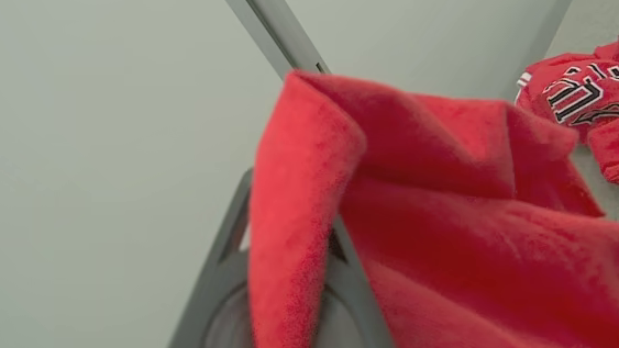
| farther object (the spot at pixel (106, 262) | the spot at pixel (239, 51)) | the spot at pixel (239, 51) |
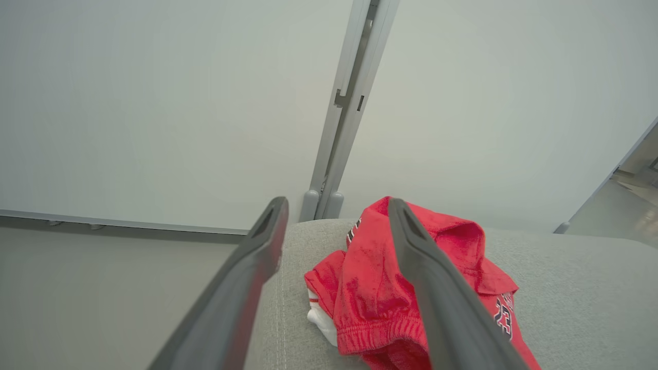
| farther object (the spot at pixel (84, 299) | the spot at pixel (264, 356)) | the spot at pixel (84, 299) |
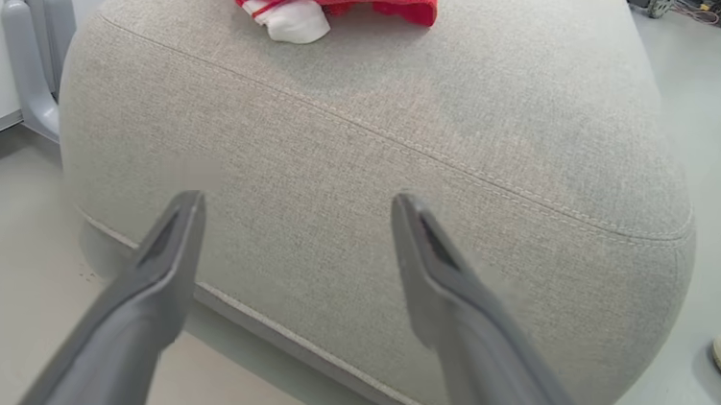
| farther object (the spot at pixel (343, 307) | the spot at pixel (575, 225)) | the spot at pixel (343, 307) |
